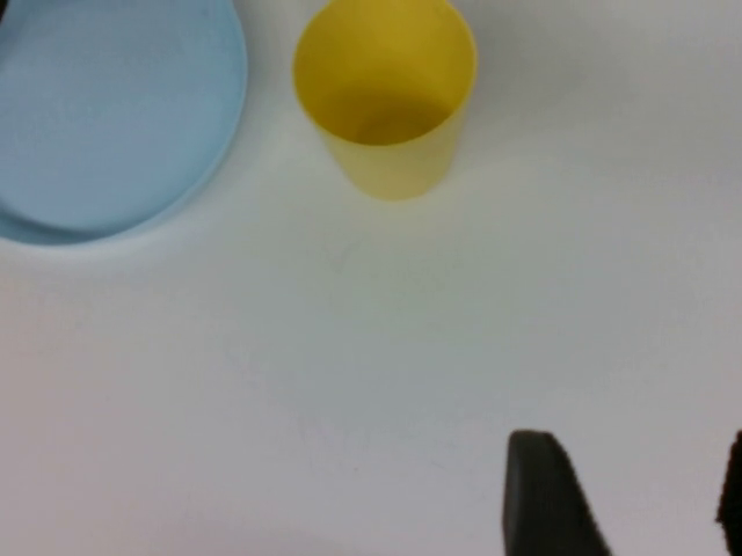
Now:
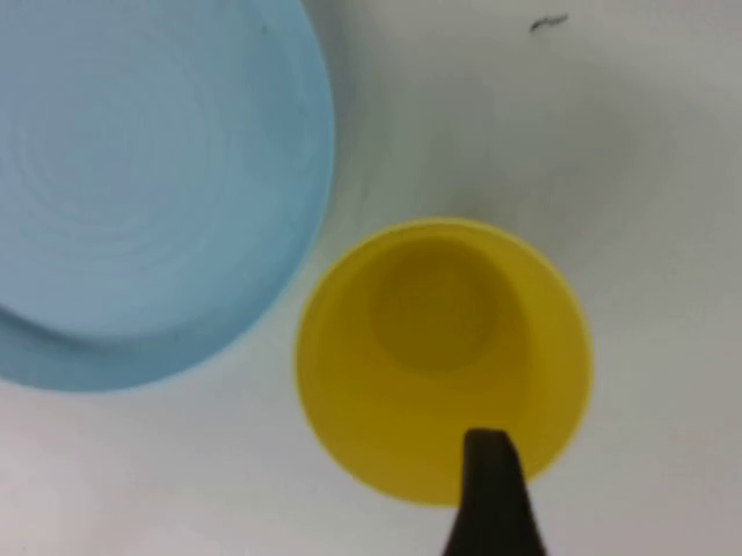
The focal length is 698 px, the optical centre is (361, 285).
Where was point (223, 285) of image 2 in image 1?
[252, 174]
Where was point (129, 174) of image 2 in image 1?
[181, 116]
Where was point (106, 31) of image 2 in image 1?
[163, 34]
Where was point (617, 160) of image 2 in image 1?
[511, 46]
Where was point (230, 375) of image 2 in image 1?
[264, 243]
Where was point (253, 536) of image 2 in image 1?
[295, 370]
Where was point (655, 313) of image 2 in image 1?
[565, 136]
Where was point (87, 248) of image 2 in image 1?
[153, 170]
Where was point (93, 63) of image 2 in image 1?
[155, 53]
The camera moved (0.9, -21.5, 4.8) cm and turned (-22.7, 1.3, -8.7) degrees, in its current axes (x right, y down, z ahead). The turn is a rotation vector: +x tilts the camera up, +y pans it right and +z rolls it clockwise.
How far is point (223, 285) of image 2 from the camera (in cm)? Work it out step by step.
In image 1: (252, 174)
Lens distortion: small
Without the rotation = (252, 174) rotated by (22.7, -1.3, 8.7) degrees = (261, -167)
Disparity in y = -167 - 285 = -452 px
Pixels from centre = -167 - 285 = -452 px
Depth = (focal length * move down - pixels from centre * move ahead) / disparity = (698 * (-21.5) - (-452) * 4.8) / (-452) = (-15007 - (-2169.6)) / (-452) = -12837.4 / (-452) = 28.4 cm
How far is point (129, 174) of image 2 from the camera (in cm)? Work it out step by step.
In image 1: (181, 116)
Lens distortion: small
Without the rotation = (181, 116) rotated by (22.7, -1.3, 8.7) degrees = (181, -265)
Disparity in y = -265 - 174 = -439 px
Pixels from centre = -265 - 285 = -550 px
Depth = (focal length * move down - pixels from centre * move ahead) / disparity = (698 * (-21.5) - (-550) * 4.8) / (-439) = (-15007 - (-2640)) / (-439) = -12367 / (-439) = 28.2 cm
